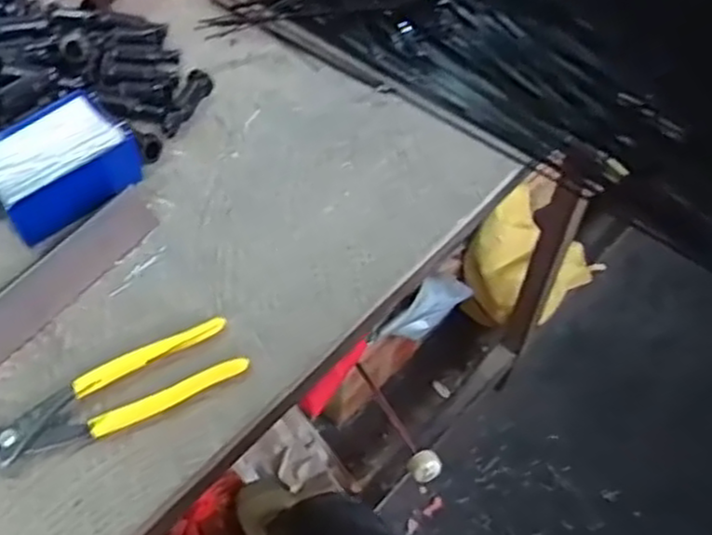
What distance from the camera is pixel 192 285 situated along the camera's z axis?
535 mm

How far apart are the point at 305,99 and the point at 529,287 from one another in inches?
23.81

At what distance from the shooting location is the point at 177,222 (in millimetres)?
569

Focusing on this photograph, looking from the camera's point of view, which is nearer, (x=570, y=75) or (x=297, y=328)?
(x=297, y=328)

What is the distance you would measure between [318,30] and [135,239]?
0.28 meters

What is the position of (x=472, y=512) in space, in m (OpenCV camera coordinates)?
(0.186, 0.396, 1.220)

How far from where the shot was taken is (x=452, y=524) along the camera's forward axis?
3.982ft

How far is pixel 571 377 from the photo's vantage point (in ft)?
5.05

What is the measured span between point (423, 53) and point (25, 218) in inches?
14.48

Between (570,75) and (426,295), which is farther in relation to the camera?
(426,295)

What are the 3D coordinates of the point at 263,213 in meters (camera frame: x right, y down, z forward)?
(-0.072, -0.041, 0.579)

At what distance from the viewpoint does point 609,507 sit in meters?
1.25

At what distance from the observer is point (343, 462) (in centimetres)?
129.8

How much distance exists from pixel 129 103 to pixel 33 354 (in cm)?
23.5

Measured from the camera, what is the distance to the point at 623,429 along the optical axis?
1576mm

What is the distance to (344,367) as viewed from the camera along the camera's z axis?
3.301 ft

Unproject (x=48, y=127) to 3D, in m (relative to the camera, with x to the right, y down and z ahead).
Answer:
(-0.241, -0.110, 0.574)

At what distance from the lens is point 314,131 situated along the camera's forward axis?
2.116ft

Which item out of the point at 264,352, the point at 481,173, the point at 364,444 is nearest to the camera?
the point at 264,352

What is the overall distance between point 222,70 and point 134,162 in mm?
158

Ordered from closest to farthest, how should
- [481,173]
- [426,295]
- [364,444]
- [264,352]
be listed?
[264,352], [481,173], [426,295], [364,444]

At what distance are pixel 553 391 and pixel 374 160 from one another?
1059 mm
